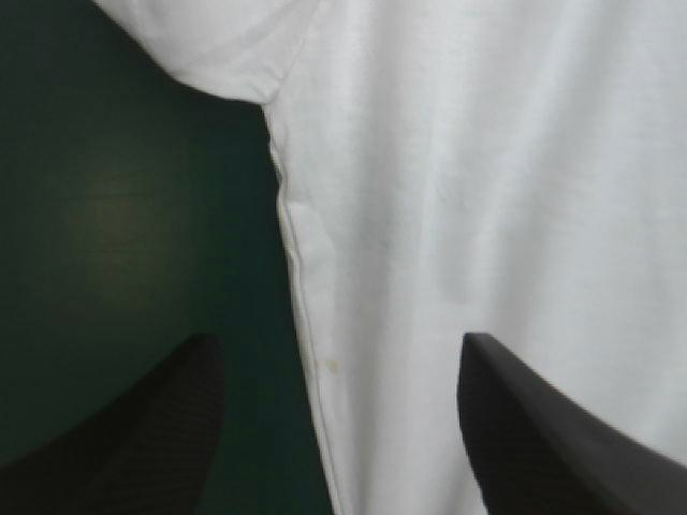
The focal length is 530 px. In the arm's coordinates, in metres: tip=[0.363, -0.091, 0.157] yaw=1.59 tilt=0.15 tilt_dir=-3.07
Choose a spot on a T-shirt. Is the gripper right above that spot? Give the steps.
T-shirt: at (480, 155)
Spot straight below the gripper: (344, 272)
Error right in the picture ≈ 0.048 m
Error up in the picture ≈ 0.042 m
Picture right, in the arm's axes = (cos(yaw), sin(yaw)) = (cos(1.59), sin(1.59)) = (-0.019, 1.000)
Picture up, in the arm's axes = (-sin(yaw), cos(yaw)) = (-1.000, -0.019)
Move = error right · picture right + error up · picture up = 0.048 · (-0.019, 1.000) + 0.042 · (-1.000, -0.019) = (-0.043, 0.047) m
Goal = tip + move = (0.363, -0.091) + (-0.043, 0.047) = (0.320, -0.044) m
Distance to move = √((-0.043)² + 0.047²) = 0.064 m
Lined up (within 0.02 m)? 0.064 ≥ 0.02, so no
